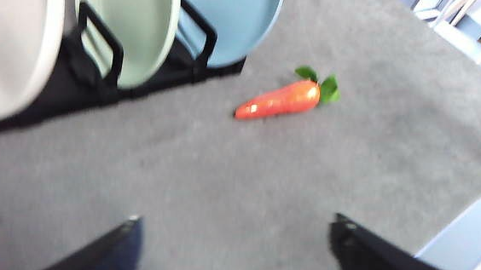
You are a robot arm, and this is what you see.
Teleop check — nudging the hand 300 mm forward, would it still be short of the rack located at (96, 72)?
Yes.
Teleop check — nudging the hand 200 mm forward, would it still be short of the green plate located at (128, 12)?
Yes.
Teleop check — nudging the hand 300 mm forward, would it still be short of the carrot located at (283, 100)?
Yes.
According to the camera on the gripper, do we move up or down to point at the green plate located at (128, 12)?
Up.
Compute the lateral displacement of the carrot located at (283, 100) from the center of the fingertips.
Right 63 mm.
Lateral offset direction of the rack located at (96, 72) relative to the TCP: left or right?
Left.
